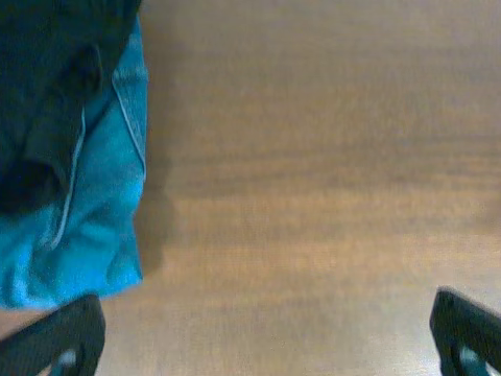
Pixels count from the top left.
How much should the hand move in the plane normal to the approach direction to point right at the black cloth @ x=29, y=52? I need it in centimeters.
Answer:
Move the gripper 18 centimeters left and 5 centimeters up.
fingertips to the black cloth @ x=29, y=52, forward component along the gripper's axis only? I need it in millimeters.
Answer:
195 millimeters along the approach axis.
